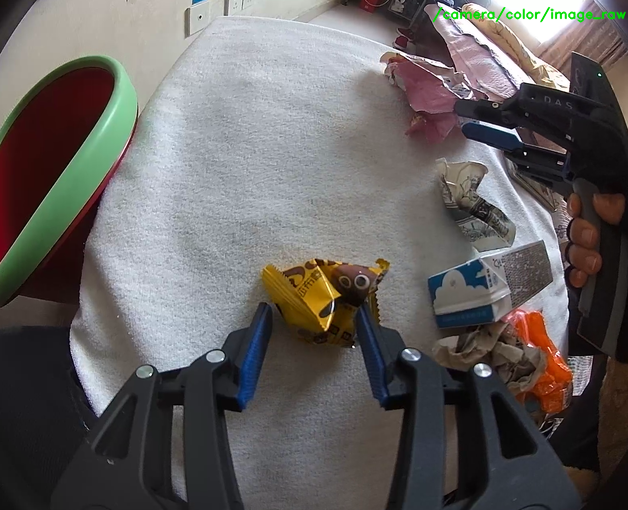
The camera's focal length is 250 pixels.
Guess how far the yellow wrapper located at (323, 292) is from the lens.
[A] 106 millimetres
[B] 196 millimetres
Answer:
[A] 106 millimetres
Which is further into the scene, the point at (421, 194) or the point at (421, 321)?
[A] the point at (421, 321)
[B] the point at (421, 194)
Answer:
[B] the point at (421, 194)
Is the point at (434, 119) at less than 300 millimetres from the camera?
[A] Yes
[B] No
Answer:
[A] Yes
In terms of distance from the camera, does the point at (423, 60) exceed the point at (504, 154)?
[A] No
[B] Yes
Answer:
[B] Yes
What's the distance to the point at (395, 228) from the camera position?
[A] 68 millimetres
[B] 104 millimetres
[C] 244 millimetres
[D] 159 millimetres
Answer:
[D] 159 millimetres
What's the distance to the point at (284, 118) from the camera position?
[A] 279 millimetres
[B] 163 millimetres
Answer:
[B] 163 millimetres
